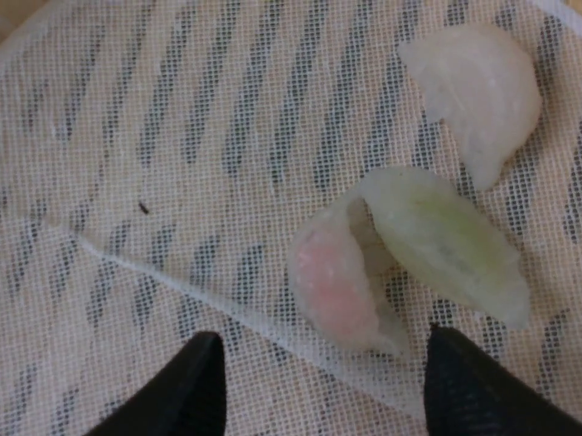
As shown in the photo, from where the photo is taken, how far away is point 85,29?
171 millimetres

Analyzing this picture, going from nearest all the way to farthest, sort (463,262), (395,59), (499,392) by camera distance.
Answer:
(499,392)
(463,262)
(395,59)

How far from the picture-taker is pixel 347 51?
0.161 meters

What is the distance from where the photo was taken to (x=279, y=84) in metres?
0.161

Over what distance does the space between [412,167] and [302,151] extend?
3.0 cm

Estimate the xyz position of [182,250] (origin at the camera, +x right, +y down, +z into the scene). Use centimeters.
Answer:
(-3.0, 0.9, 15.3)

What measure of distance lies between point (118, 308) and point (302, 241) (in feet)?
0.175

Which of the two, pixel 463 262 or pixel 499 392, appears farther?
pixel 463 262

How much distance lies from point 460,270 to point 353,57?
69 millimetres

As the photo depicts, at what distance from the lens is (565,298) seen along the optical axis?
0.445 ft

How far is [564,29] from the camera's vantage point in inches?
6.02

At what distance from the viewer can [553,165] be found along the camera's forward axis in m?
0.145

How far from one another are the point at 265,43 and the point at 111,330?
0.306 ft

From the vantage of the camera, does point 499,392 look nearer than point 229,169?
Yes

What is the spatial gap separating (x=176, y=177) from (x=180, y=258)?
2.4cm

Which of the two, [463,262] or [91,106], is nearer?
[463,262]

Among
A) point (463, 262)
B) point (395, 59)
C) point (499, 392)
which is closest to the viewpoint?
point (499, 392)

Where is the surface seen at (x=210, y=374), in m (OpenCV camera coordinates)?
(-0.015, 0.029, 0.103)

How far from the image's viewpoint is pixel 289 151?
0.155 metres

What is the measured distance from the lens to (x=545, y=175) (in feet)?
0.474

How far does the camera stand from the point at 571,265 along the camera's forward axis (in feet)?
0.452

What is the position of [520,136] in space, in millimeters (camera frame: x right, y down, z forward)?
(59, -21, 140)

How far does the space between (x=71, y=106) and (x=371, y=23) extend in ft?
0.302
